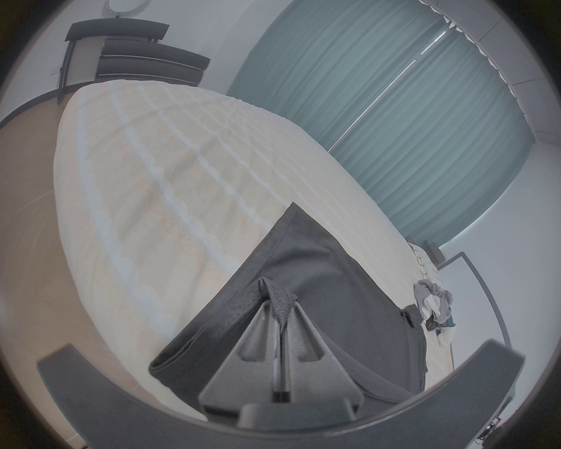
How far away does the surface at column 339, row 128 sit from the point where this was shot, in cm? A rough figure will do. Answer: 131 cm
What's the camera depth reading for the surface at column 406, row 234, in cm? A rough figure will do. Answer: 144 cm
Give me the depth of the surface at column 194, row 128. In cm, please. A rough figure will do. Answer: 24 cm
What is the distance between the camera and the surface at column 270, row 263, in cm? A rough figure will do. Answer: 16 cm
How far away does the surface at column 271, row 183 sit from the point where this was shot, in cm? A rough figure will do. Answer: 28 cm
What distance separates the surface at column 271, row 183 from the surface at column 170, row 164, in cm? A rough figure will do. Answer: 17 cm
Would you say the surface at column 170, row 164 sits under 30 cm away from the camera? Return a boolean. Answer: true
